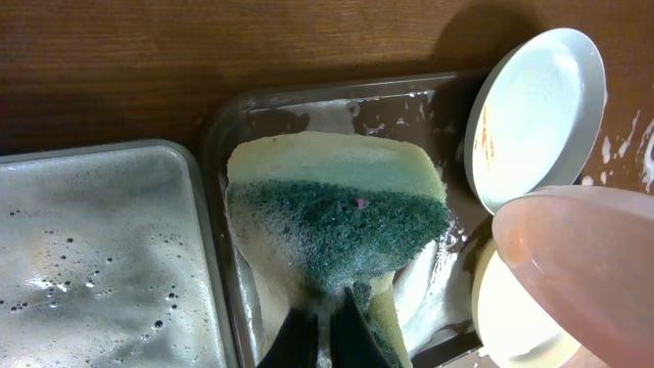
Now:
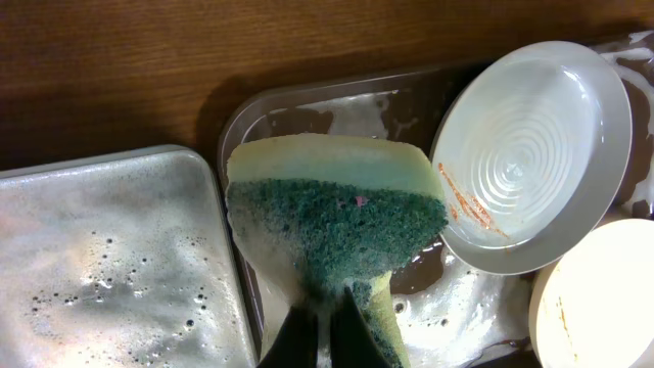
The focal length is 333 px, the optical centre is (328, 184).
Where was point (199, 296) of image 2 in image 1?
[170, 296]
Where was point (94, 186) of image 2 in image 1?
[57, 180]
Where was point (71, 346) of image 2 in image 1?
[17, 358]
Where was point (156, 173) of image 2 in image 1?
[127, 169]
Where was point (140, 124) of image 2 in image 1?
[113, 116]
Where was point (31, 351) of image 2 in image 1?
out of view
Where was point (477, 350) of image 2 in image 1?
[427, 335]
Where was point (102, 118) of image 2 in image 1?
[70, 107]
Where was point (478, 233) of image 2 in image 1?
hidden
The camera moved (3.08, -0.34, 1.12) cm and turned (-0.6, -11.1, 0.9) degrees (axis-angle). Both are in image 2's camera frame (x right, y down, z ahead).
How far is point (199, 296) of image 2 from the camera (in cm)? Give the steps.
In image 1: (170, 296)
Lens distortion: small
With the camera's turn undone = (170, 296) rotated by (0.6, 11.1, -0.9) degrees = (245, 287)
Disparity in x = 245 − 199 = 46 px
Pixels from centre = 245 − 328 = -83 px
Depth = (focal length × move right − pixels from centre × move ahead) / disparity = (333 × 3.08 − (-83) × 1.12) / 46 = (1025.64 − (-92.96)) / 46 = 1118.6 / 46 = 24.3 cm
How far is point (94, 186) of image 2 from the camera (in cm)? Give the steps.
In image 1: (57, 180)
Lens distortion: small
With the camera's turn undone = (57, 180) rotated by (0.6, 11.1, -0.9) degrees = (151, 180)
Disparity in x = 151 − 94 = 57 px
Pixels from centre = 151 − 328 = -177 px
Depth = (focal length × move right − pixels from centre × move ahead) / disparity = (333 × 3.08 − (-177) × 1.12) / 57 = (1025.64 − (-198.24)) / 57 = 1223.88 / 57 = 21.5 cm
